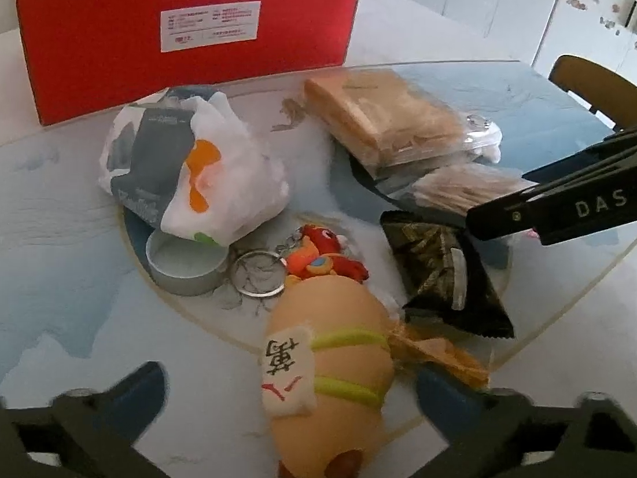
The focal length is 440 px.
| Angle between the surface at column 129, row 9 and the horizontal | 87° |
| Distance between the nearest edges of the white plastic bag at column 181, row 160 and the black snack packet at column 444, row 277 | 2.0 in |
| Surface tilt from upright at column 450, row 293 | 69° |
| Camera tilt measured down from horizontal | 46° |
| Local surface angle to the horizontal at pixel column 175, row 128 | 46° |
